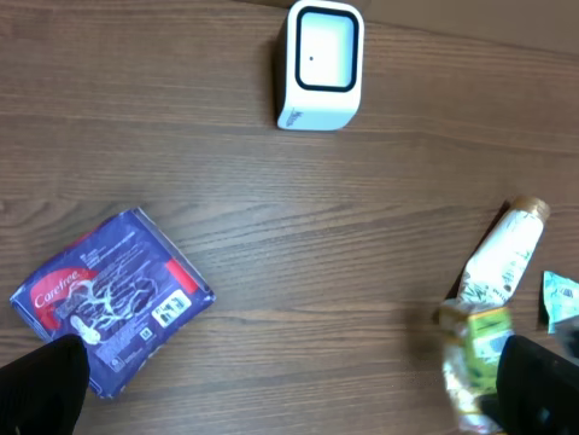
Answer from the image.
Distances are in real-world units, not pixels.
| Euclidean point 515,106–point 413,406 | 18 in |
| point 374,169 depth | 20 in |
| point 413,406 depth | 19 in |
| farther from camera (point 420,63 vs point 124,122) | point 420,63 |
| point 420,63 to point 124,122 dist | 16 in |
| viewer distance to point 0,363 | 14 in |
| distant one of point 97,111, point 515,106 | point 515,106 |
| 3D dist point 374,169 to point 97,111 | 13 in |
